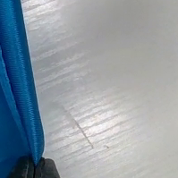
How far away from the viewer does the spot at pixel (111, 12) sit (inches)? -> Roughly 7.8 inches.
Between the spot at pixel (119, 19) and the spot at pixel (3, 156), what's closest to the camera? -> It looks like the spot at pixel (3, 156) is nearer.
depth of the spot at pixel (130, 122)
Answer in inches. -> Approximately 8.1 inches.
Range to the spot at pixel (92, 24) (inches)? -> 7.7 inches or so.
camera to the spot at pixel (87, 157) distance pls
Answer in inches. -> Its depth is about 7.7 inches.
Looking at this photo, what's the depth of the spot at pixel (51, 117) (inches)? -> Around 7.4 inches.
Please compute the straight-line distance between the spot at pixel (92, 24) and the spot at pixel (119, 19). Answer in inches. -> Around 0.6 inches, point to point.
